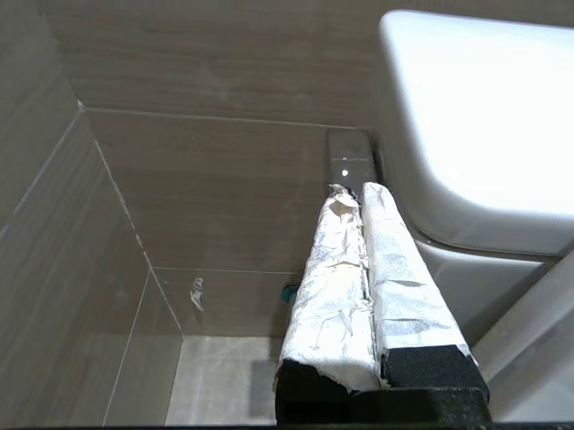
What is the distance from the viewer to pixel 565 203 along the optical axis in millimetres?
145

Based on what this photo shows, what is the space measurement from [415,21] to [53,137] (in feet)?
1.18

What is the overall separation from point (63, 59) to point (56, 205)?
15.3cm

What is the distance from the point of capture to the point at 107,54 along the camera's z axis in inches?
16.72

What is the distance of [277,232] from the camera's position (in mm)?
620

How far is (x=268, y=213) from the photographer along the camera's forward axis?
0.59m

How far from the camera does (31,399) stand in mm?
371

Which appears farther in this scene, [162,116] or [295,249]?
[295,249]

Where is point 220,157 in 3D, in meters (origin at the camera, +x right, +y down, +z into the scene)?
(-0.085, -0.075, 0.519)

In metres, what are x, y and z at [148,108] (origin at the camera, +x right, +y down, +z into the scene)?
(-0.161, -0.124, 0.471)

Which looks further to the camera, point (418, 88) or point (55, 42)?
point (55, 42)

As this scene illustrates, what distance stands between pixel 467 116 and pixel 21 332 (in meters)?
0.40

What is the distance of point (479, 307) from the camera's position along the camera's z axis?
0.19 metres

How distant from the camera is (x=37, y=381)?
381 millimetres

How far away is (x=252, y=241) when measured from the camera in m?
0.64

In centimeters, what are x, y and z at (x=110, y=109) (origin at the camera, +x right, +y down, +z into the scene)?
(-20.6, -12.4, 47.3)

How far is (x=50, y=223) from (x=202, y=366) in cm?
56.7

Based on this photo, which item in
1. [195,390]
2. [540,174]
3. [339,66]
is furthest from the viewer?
[195,390]

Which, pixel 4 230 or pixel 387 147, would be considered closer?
pixel 387 147

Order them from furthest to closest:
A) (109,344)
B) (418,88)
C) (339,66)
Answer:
(109,344) → (339,66) → (418,88)

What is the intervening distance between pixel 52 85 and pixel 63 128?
0.145ft

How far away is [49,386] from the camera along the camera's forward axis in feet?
1.31

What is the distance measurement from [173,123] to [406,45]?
326 millimetres
